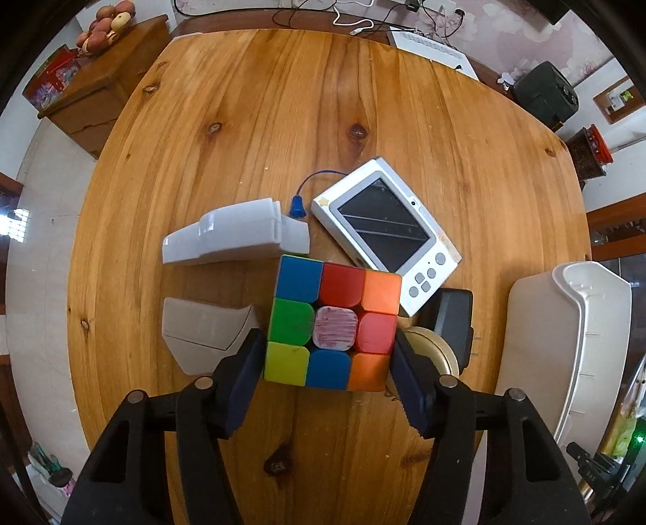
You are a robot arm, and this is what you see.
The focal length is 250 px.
am i right that point x=371, y=290 is further from camera than the wooden table at x=283, y=121 no
Measure the wooden table at x=283, y=121 to point x=157, y=150, straight line. I need it in cm. Use a full sentence. The vector from the wooden table at x=283, y=121 to point x=157, y=150 has a length of 10.6cm.
Compute the depth of the grey folded box at x=201, y=334 in camera coordinates. I need it in cm. Use a full sentence. The grey folded box at x=201, y=334 sits 12.0cm from the camera.
What's the camera's distance to the black adapter at x=451, y=316 (cm)? Use a full sentence. From the viewpoint of this photo, the black adapter at x=451, y=316 is 14.1cm away.
From this vantage point, how far off is point x=473, y=231 (cm)? Use a full sentence. The camera sees point x=473, y=231 at a depth of 17.7cm.
Depth estimate for the puzzle cube at x=332, y=321, please. I need it in cm. Use a full sentence. From the viewpoint of this photo, the puzzle cube at x=332, y=321 is 10.0cm away.
How far is it from point x=458, y=392 over to point x=425, y=411 (cm)? Use a full sentence. The distance from point x=458, y=392 to point x=425, y=411 is 1.4cm.
